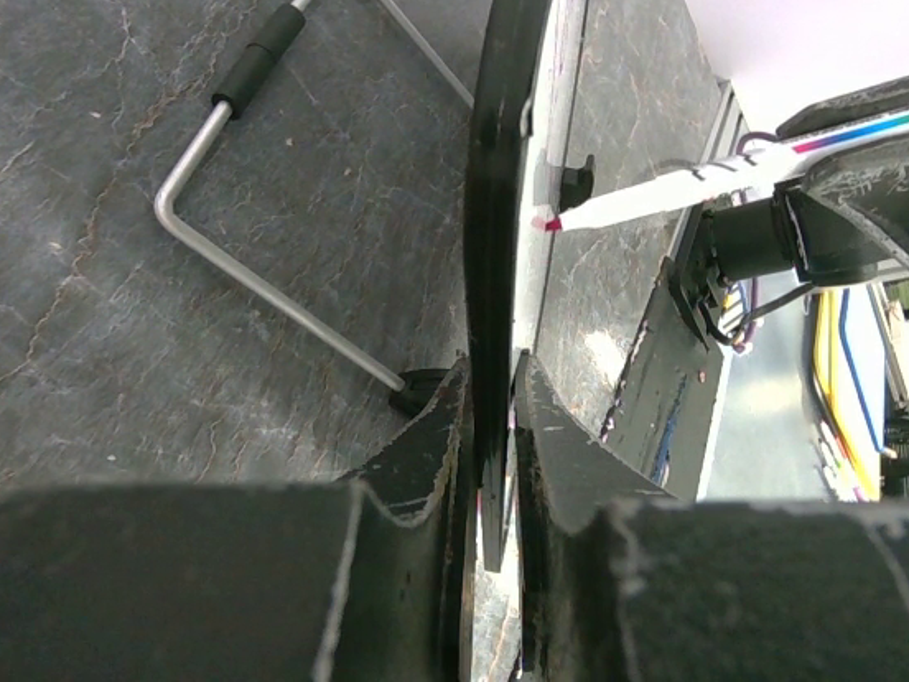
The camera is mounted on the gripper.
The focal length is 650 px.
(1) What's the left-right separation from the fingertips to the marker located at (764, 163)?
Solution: It's 7.3 centimetres right.
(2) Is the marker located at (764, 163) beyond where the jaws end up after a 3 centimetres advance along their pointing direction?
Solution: yep
